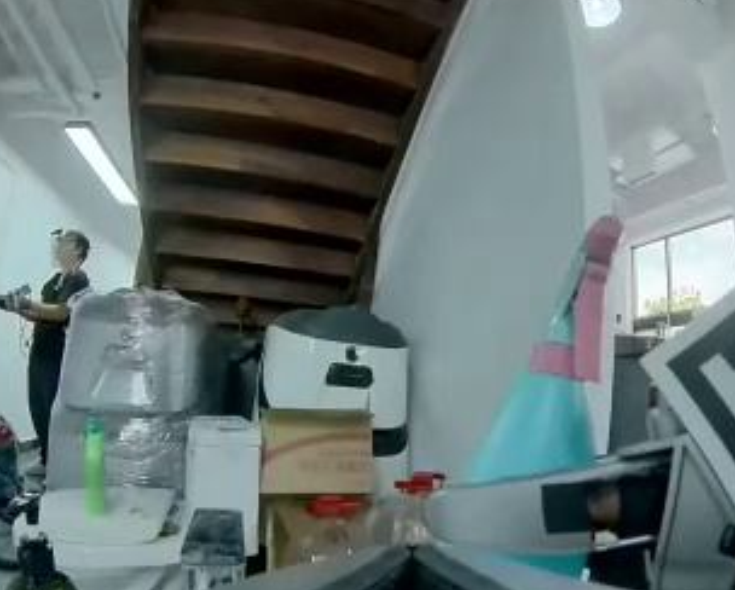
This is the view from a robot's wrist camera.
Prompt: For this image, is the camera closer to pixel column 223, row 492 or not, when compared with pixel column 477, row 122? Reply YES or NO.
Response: YES.

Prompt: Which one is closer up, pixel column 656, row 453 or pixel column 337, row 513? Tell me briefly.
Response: Pixel column 656, row 453 is in front.

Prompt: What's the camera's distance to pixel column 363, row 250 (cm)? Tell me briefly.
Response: About 210.4 centimetres from the camera.

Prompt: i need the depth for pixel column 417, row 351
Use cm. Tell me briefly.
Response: Its depth is about 153.1 centimetres.

